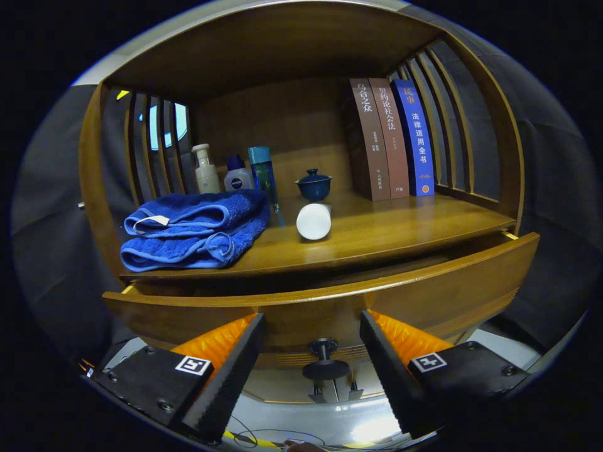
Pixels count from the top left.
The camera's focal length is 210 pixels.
How far back from the lens is the white tube located at 315,221? A rough figure will do.
8 inches
How far is the small blue lidded cup located at 313,184 from me, looking through this camera? A rough figure will do.
15 inches
Distance of the folded blue towel located at 193,233 from the lens? A rough figure will do.
8 inches
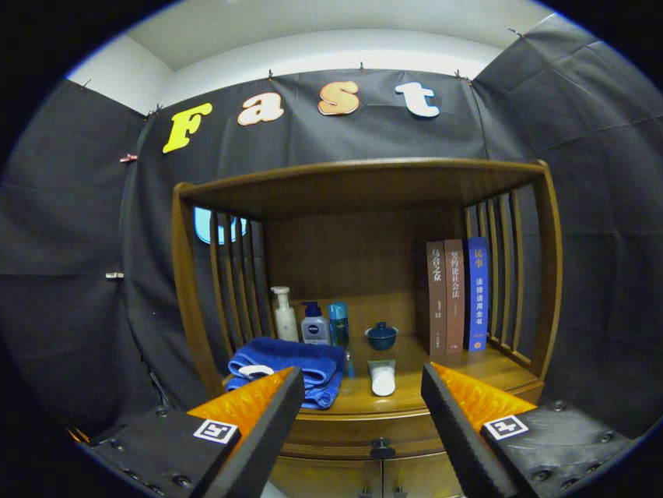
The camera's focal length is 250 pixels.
How far back from the lens is the point at 185,116? A rough figure will do.
40 inches
How far is the point at 541,181 from me, looking through this camera? A rough figure will do.
11 inches
Distance of the point at 466,425 from the lens? A rough figure will do.
2 inches
